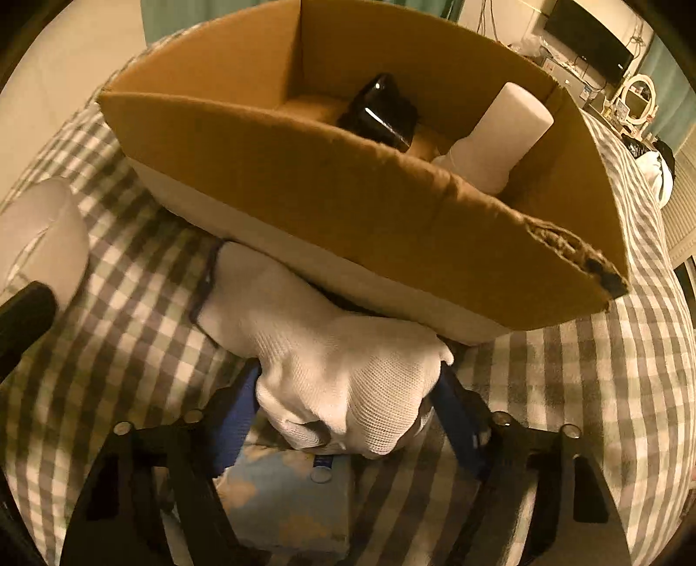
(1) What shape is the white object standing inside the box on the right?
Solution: It is roughly cylindrical.
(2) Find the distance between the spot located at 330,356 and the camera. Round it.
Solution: The camera is 10 centimetres from the spot located at 330,356.
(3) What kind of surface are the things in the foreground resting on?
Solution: They are resting on a checkered cloth that looks like a bed cover.
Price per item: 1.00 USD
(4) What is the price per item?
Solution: The price per item is 1.00 USD.
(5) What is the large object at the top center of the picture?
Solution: It is an open cardboard box.
